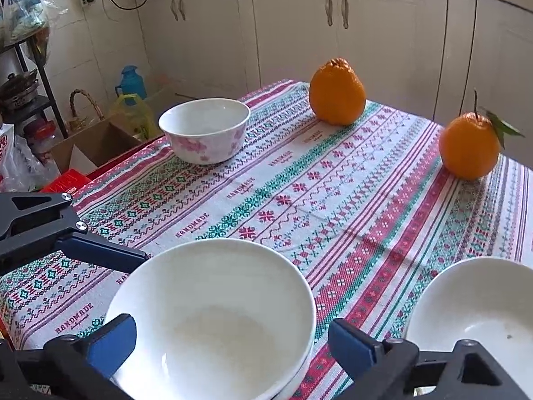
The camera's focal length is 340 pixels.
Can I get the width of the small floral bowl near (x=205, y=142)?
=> My estimate is 86 millimetres.
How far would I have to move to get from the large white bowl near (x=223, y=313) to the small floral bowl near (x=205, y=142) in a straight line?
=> roughly 222 millimetres
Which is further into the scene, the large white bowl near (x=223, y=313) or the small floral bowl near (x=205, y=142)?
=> The small floral bowl lies farther out.
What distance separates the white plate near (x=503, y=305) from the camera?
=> Approximately 202 millimetres.
